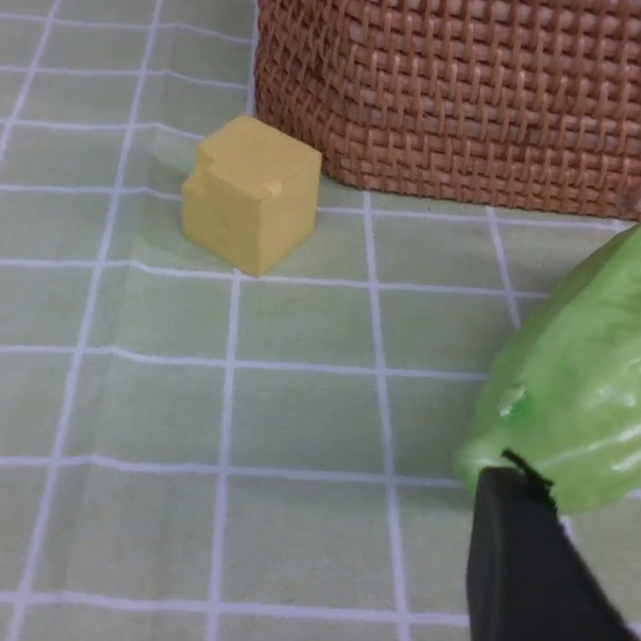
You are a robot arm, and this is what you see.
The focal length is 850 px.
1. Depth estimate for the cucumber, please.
21.8 cm
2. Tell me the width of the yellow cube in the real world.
4.8 cm
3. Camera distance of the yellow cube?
27.3 cm
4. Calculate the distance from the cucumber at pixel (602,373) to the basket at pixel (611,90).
11.9 cm
